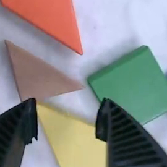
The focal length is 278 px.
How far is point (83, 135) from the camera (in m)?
0.149
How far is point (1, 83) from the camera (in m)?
0.153
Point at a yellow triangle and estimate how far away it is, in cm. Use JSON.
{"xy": [78, 159], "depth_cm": 15.1}
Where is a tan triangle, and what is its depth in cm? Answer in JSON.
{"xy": [38, 80], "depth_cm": 14.4}
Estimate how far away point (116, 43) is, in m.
0.149
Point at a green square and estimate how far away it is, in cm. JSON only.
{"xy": [133, 83], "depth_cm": 14.3}
